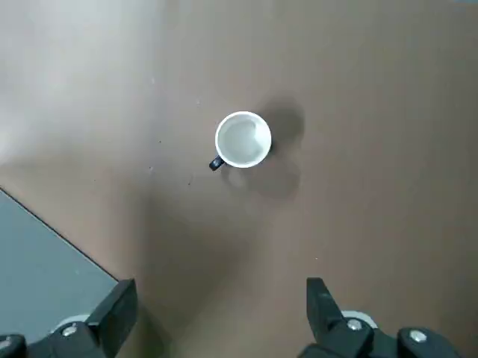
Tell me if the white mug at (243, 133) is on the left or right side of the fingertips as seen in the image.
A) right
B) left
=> A
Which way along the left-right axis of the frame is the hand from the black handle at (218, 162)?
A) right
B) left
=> A
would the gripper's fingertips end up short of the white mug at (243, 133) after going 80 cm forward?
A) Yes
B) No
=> B
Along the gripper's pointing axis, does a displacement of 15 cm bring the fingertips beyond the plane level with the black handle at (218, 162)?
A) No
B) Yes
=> A
